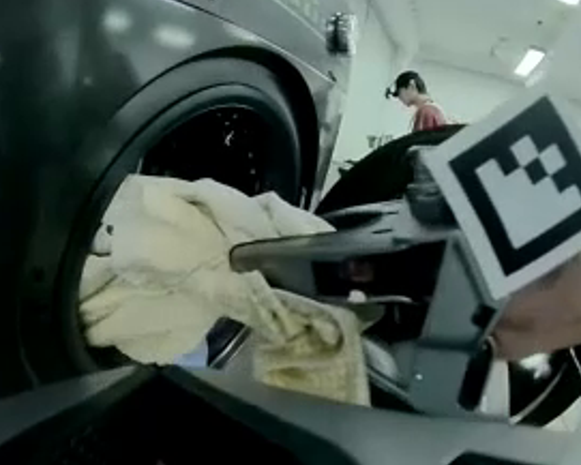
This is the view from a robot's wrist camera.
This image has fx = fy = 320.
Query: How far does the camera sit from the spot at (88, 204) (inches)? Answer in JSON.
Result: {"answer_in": 8}
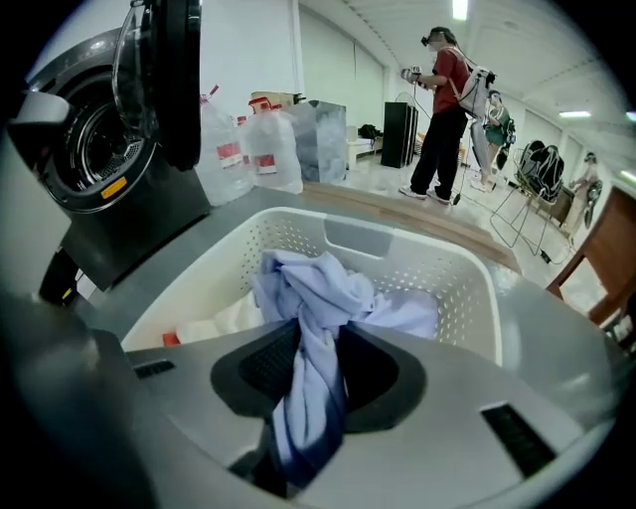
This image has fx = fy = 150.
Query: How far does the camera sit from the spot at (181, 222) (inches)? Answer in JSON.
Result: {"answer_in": 19}
